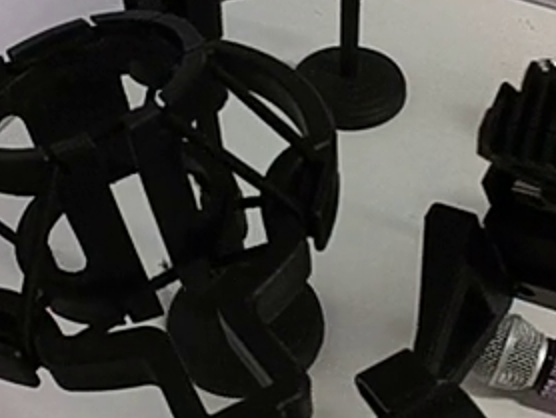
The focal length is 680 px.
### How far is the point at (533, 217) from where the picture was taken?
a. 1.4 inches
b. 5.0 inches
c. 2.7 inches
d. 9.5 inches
d.

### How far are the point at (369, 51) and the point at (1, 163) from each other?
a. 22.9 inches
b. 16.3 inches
a.

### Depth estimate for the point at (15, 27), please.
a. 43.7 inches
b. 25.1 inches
b.

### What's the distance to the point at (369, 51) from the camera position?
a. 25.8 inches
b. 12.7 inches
a.

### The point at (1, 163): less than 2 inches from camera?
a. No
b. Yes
a.

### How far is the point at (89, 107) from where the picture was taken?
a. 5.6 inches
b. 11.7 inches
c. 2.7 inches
a.

